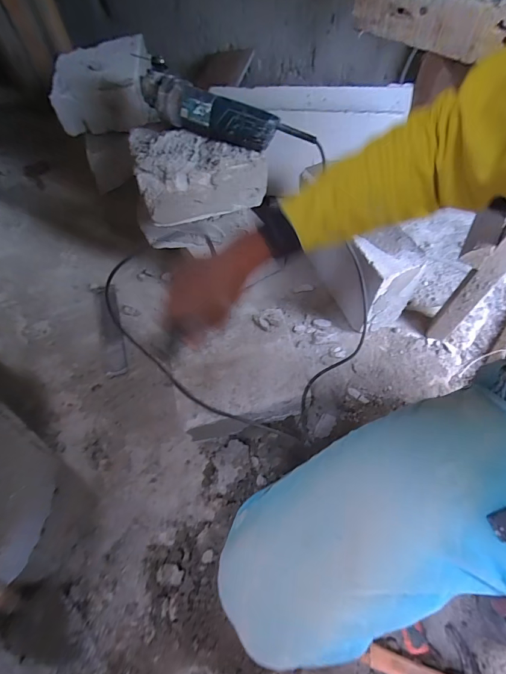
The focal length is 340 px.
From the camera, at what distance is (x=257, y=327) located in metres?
0.68

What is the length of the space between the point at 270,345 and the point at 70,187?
0.93 meters

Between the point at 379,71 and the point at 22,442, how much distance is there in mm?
1485

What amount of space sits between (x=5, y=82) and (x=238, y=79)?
3.002ft

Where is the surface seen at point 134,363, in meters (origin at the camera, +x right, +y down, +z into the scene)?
(-0.264, 0.060, 0.771)

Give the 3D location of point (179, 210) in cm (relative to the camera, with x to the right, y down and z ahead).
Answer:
(-14.4, -24.6, 67.3)

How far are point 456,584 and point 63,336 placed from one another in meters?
0.85

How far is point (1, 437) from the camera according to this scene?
59.6 centimetres

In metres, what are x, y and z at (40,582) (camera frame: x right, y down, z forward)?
(-0.346, 0.401, 0.563)

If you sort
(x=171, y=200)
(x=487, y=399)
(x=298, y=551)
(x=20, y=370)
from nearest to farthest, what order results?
(x=298, y=551)
(x=487, y=399)
(x=171, y=200)
(x=20, y=370)

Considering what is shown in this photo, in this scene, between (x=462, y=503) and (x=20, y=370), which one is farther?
(x=20, y=370)

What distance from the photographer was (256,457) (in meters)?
0.63

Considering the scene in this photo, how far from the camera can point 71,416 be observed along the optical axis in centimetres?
71.7

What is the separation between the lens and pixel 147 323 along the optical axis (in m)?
0.82

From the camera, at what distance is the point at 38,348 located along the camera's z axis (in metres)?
0.81

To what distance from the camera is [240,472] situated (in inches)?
23.64

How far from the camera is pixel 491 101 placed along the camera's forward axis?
25.3 centimetres

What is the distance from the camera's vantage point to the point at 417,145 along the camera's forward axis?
0.30 meters

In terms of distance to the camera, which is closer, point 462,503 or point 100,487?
point 462,503

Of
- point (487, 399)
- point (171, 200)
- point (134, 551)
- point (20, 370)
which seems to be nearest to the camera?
point (487, 399)

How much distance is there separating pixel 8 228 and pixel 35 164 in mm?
331

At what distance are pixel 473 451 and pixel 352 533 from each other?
0.14m

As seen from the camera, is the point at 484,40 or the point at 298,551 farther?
the point at 484,40
